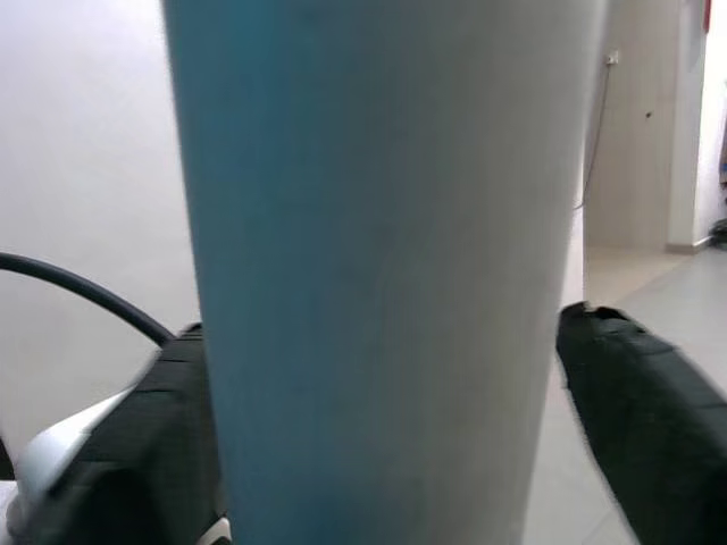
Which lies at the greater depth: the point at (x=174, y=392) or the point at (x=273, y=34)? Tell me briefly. Probably the point at (x=174, y=392).
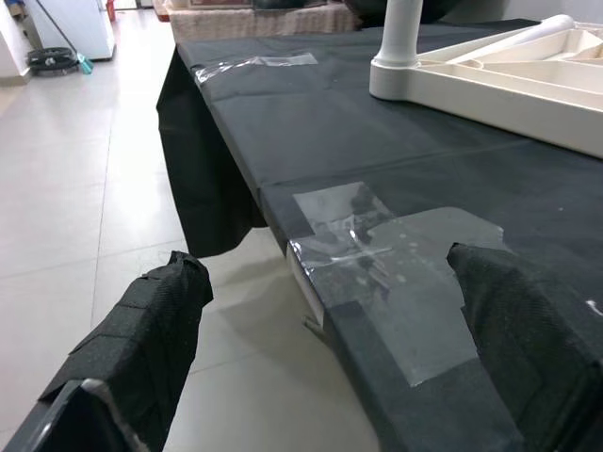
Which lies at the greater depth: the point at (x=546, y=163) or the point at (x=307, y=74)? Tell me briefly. Probably the point at (x=307, y=74).
